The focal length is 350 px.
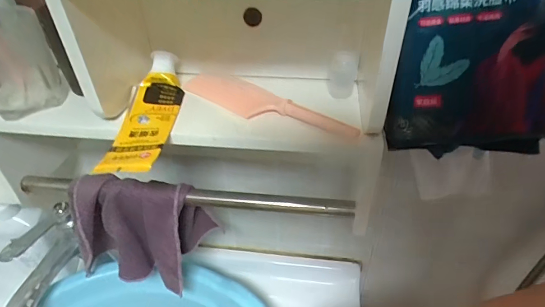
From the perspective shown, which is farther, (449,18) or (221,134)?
(221,134)

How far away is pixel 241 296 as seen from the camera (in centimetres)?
47.5

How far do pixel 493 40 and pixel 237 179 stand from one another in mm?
347

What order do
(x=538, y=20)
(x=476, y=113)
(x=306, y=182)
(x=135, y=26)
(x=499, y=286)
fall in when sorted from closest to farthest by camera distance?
(x=538, y=20)
(x=476, y=113)
(x=135, y=26)
(x=306, y=182)
(x=499, y=286)

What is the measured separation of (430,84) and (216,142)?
0.594 feet

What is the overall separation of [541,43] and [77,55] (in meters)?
0.341

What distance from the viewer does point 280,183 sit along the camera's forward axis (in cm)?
49.4

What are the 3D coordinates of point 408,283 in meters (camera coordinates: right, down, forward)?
(0.226, 0.216, 0.582)

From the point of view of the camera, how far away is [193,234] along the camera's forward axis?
0.446 m

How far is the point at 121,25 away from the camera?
329 millimetres

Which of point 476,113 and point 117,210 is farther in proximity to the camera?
point 117,210

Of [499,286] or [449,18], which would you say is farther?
[499,286]

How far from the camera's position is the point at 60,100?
1.156 ft

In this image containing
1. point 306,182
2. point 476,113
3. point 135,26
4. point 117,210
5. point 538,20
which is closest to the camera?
point 538,20

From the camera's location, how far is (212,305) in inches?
19.87

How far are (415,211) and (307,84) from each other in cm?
25.9

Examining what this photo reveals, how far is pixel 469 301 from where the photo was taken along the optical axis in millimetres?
572

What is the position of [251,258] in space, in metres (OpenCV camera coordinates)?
(-0.036, 0.176, 0.588)

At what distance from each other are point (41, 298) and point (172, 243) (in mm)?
197

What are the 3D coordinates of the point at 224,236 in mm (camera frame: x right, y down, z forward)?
(-80, 137, 578)

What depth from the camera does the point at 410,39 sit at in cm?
25.7

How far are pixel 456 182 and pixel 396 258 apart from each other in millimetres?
211

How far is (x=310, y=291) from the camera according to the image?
56.5cm
